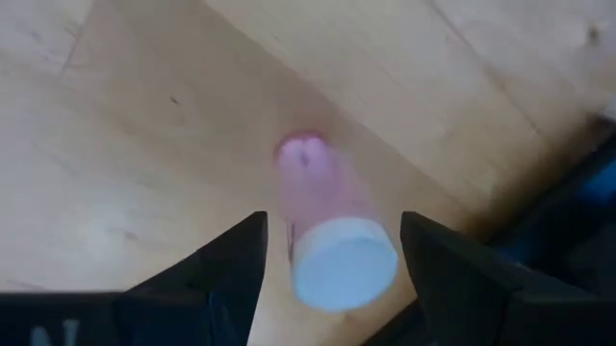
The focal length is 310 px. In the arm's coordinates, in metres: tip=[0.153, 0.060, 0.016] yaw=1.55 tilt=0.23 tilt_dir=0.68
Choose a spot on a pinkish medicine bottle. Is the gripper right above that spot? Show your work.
Pinkish medicine bottle: pixel (331, 235)
Where the gripper would land: (325, 182)
Error right in the image ≈ -0.008 m
Error up in the image ≈ 0.016 m (measured parallel to the ground, though from here the point appears below the landing spot)
Image right, in the arm's axes = (cos(yaw), sin(yaw)) = (cos(1.55), sin(1.55)) = (0.021, 1.000)
Image up, in the arm's axes = (-sin(yaw), cos(yaw)) = (-1.000, 0.021)
Move = error right × image right + error up × image up = -0.008 × (0.021, 1.000) + 0.016 × (-1.000, 0.021) = (-0.016, -0.008) m
Goal = tip + move = (0.153, 0.060) + (-0.016, -0.008) = (0.137, 0.052) m
Distance to move = √((-0.016)² + (-0.008)²) = 0.018 m
Lined up (within 0.02 m)? 0.018 < 0.02, so yes
